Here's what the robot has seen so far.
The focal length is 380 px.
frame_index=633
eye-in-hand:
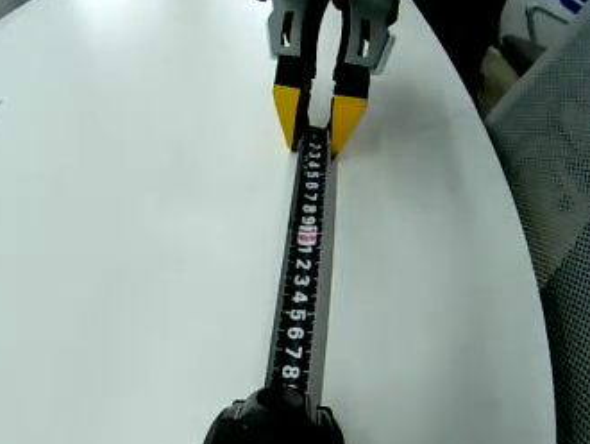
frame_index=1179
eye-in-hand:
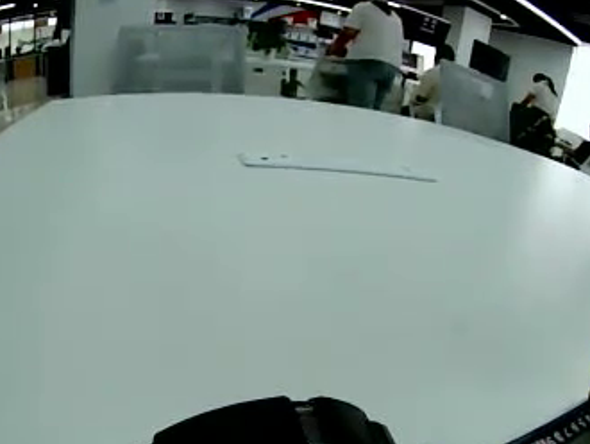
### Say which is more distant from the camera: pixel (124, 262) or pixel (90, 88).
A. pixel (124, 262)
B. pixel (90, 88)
B

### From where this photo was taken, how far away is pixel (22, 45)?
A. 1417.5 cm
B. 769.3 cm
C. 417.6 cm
C

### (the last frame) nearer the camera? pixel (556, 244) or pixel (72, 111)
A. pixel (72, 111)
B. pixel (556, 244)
B

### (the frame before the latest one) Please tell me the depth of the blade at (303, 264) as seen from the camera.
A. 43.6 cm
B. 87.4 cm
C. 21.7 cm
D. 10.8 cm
C

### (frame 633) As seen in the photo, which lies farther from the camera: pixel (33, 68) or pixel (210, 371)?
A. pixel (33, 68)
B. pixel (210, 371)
A

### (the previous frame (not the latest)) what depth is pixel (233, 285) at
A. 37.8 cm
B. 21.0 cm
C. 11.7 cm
B

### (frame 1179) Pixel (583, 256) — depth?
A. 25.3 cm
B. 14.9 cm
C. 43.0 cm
C

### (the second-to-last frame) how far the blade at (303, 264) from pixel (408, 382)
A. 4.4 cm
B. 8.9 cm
B

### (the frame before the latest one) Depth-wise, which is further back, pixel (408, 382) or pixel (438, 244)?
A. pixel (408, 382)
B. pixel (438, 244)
B

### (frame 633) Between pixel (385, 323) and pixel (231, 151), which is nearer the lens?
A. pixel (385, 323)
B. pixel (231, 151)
A

